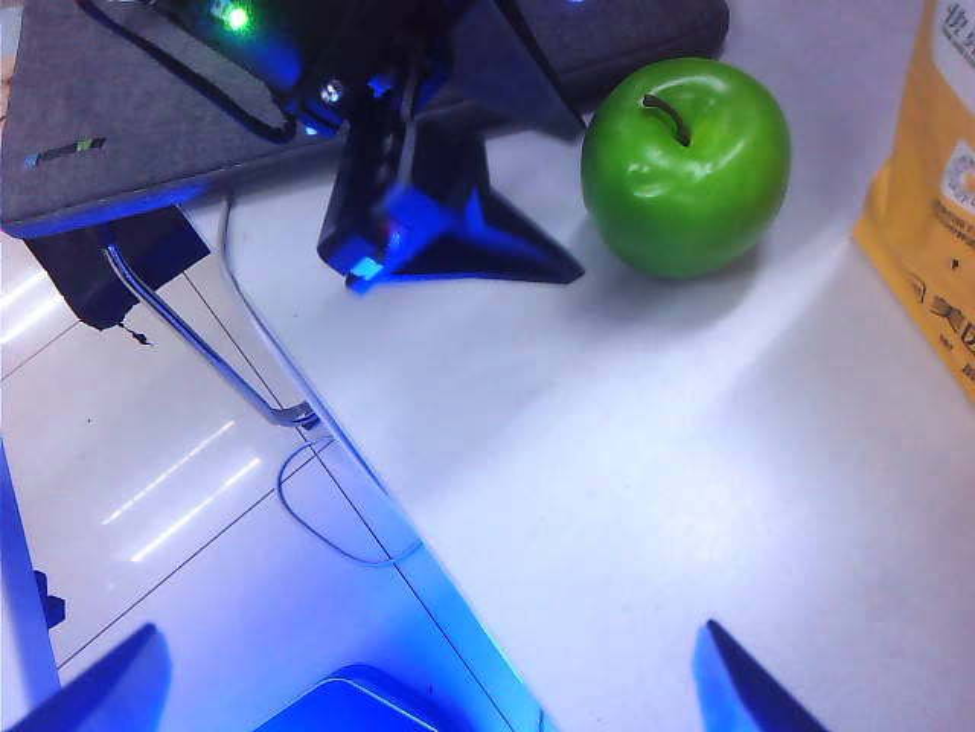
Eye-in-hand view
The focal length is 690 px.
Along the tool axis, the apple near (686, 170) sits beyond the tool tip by 0.187 metres.
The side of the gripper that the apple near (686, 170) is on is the right.
